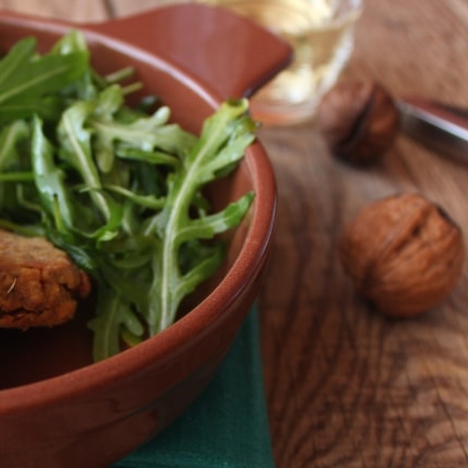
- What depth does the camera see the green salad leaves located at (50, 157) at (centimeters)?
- approximately 41.2 cm
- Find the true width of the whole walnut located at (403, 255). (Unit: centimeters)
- approximately 3.9 cm
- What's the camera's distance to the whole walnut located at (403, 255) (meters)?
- approximately 0.429 m
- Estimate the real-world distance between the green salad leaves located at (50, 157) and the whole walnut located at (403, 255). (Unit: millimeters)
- approximately 124 mm
